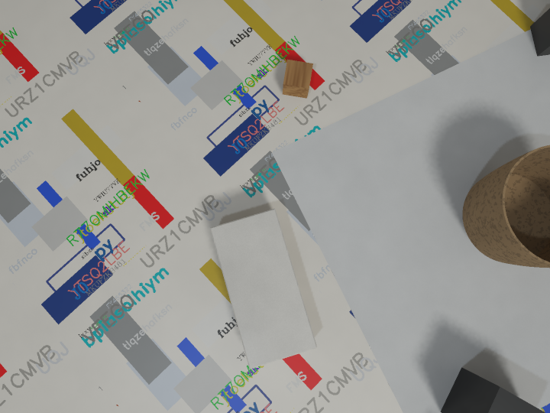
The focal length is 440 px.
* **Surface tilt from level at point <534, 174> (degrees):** 84
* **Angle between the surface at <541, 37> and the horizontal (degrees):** 90
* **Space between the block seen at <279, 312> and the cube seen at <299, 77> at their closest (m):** 0.101
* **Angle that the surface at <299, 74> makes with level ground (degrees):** 0
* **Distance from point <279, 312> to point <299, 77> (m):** 0.182
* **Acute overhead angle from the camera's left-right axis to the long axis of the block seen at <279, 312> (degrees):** 73
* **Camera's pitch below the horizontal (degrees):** 82
